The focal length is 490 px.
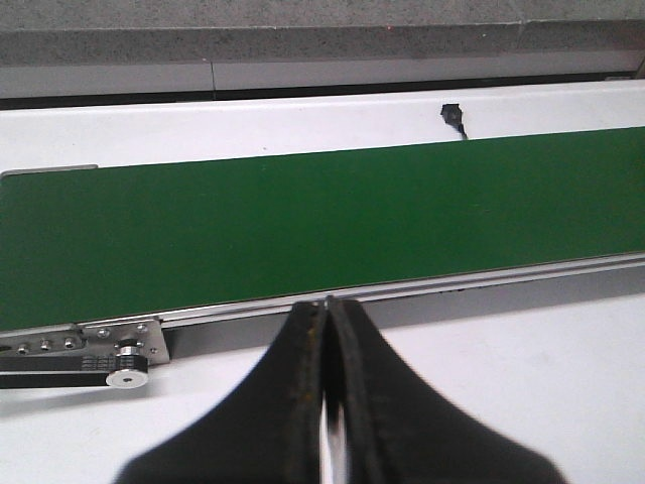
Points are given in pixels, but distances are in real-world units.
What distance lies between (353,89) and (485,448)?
1.997ft

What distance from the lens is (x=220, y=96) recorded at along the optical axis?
2.010 feet

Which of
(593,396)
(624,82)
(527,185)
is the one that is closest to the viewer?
(593,396)

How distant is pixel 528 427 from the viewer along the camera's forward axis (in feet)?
1.226

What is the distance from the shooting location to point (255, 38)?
55.0cm

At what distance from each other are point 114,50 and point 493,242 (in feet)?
1.430

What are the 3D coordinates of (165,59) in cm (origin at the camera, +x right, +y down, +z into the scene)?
(-17.6, -17.8, 55.6)

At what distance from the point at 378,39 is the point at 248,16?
15.0cm

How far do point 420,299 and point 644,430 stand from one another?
0.628 feet

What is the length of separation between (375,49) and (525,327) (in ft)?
1.152

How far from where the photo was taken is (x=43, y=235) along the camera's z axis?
37.8 centimetres

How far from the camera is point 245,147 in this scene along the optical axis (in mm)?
556

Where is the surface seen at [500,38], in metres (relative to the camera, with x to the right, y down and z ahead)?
(0.214, -0.219, 0.602)

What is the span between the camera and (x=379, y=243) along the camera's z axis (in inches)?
15.43

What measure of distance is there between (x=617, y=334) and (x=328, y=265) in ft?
0.866

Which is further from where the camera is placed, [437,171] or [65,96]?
[65,96]

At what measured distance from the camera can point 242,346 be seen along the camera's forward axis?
404 mm

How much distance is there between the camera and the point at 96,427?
35.5 cm

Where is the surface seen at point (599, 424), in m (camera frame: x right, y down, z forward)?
(0.209, 0.155, 0.378)

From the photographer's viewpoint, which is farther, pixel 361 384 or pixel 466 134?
pixel 466 134

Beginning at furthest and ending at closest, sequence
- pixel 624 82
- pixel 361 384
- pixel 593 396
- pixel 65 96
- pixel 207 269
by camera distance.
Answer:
pixel 624 82 > pixel 65 96 > pixel 593 396 > pixel 207 269 > pixel 361 384

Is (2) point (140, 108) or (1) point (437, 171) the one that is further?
(2) point (140, 108)

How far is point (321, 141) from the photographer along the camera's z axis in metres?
0.573
